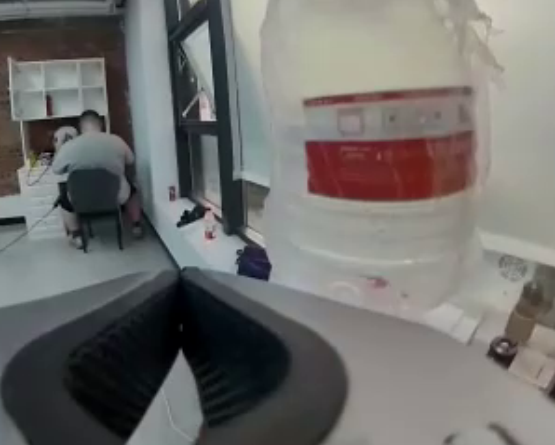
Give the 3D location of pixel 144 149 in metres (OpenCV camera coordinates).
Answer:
(-1.262, -0.660, 2.429)

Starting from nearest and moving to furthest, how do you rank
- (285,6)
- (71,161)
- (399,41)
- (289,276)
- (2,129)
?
(399,41) < (285,6) < (289,276) < (71,161) < (2,129)

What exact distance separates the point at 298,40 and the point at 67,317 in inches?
11.64

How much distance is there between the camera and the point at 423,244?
278 millimetres

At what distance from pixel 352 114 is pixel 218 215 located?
1.853 m

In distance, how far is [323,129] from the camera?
0.880 ft

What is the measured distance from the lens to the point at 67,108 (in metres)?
2.251

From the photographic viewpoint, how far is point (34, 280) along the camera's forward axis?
165.7cm

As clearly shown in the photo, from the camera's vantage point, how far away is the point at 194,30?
69.73 inches

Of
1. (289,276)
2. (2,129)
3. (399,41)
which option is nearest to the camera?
(399,41)

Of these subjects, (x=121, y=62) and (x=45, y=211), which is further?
(x=121, y=62)

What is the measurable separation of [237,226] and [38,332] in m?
1.779

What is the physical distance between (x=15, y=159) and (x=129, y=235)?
5.425 feet

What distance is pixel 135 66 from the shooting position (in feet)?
7.174

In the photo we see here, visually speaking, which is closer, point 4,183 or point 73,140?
point 73,140

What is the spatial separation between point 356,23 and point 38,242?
3054 mm

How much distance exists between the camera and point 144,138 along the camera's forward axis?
2355 millimetres

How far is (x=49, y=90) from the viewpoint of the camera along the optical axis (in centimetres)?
203.7

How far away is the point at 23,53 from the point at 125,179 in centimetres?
202.6

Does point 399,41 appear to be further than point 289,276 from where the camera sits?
No

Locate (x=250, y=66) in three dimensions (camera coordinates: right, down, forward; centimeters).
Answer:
(-10.7, -82.8, 136.2)

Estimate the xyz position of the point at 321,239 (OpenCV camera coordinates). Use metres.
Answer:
(0.046, 0.018, 0.316)

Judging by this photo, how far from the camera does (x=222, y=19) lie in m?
1.335
